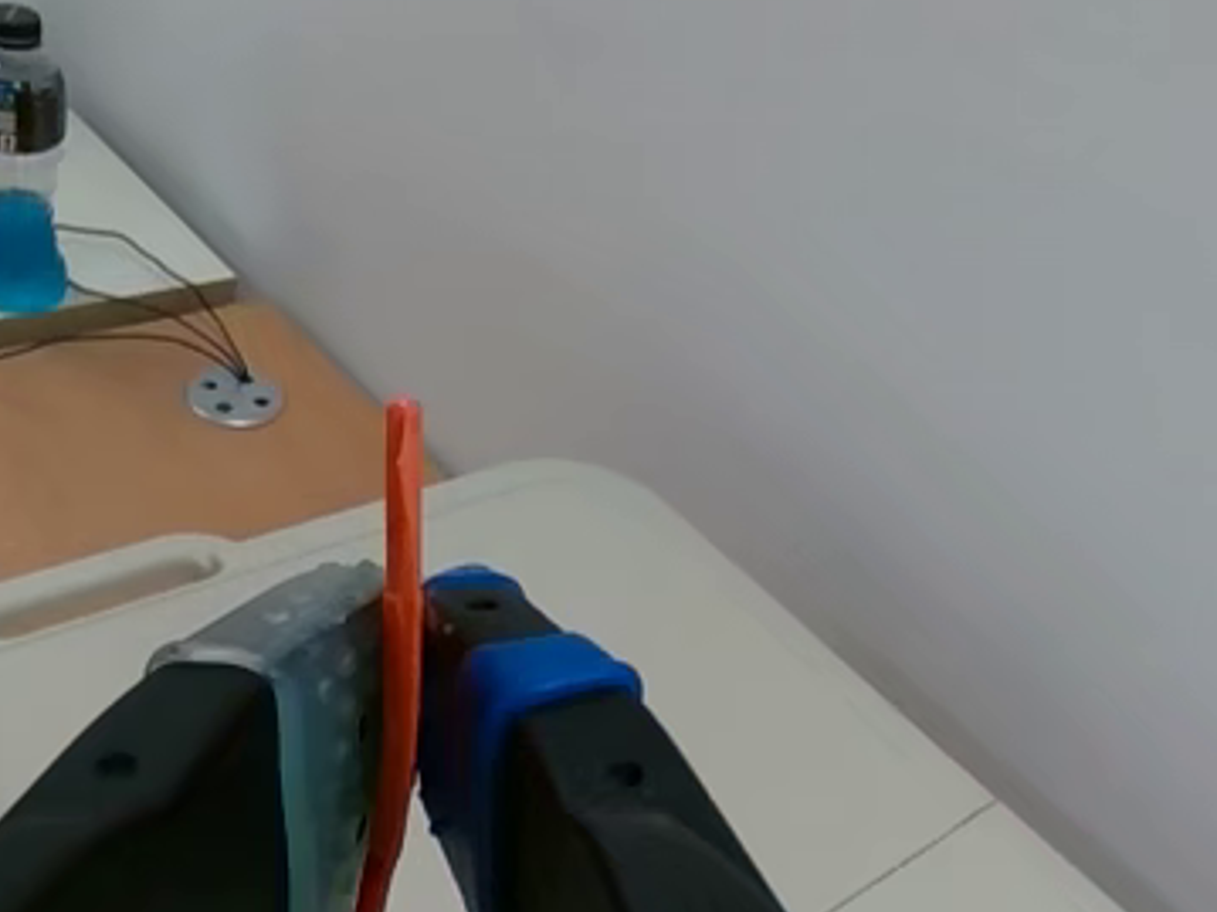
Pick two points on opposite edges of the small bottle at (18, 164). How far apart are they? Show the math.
Actual span ≈ 22.1 cm
Endpoints: (10, 4), (26, 308)
Span in the image = √((26 − 10)² + (308 − 4)²) = 304 px
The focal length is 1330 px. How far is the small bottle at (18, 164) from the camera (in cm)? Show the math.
Distance = focal length × actual span / span in the image = 1330 × 22.1 / 304 = 96.7 cm
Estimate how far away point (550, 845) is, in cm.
9.3
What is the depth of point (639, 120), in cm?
75.9
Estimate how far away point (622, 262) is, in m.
0.804
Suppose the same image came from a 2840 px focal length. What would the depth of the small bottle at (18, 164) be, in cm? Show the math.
Distance = focal length × actual span / span in the image = 2840 × 22.1 / 304 = 206.5 cm
